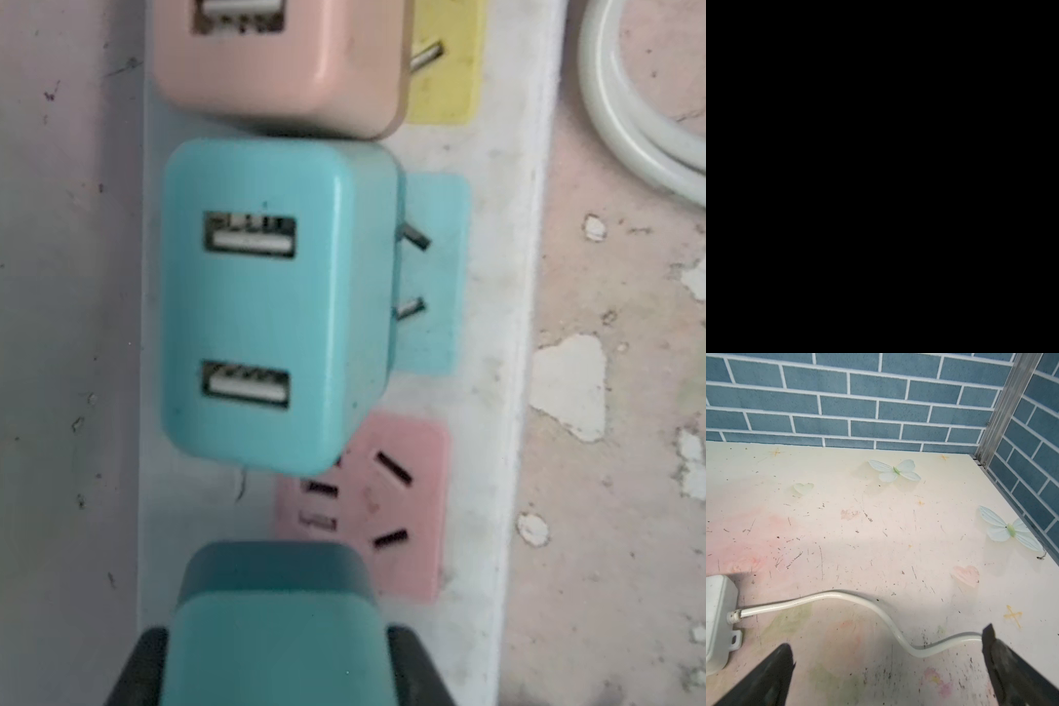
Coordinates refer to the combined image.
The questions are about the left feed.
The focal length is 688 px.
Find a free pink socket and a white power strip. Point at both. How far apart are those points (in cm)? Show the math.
Free pink socket: pixel (384, 512), depth ≈ 13.3 cm
White power strip: pixel (528, 225), depth ≈ 11.8 cm
Difference in the image plane ≈ 5.5 cm
Depth difference = 13.3 − 11.8 = 1.5 cm
Distance = √(difference in the image plane² + depth difference²) = √(5.5² + 1.5²) = 5.7 cm
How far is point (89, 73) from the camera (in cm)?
18.1
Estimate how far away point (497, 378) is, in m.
0.12
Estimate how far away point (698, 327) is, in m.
0.14
